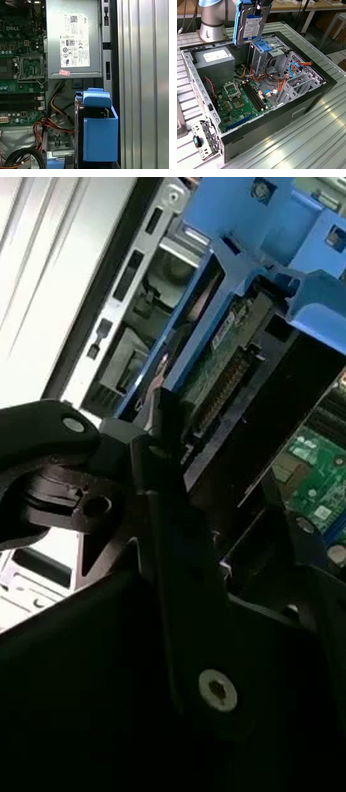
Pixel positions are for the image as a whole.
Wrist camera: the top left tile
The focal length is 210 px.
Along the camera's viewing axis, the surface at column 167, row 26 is 49 centimetres out.
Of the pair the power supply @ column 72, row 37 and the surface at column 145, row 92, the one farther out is the surface at column 145, row 92.
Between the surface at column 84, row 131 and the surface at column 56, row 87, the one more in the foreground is the surface at column 84, row 131.
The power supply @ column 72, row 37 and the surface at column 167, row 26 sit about 30 centimetres from each other.
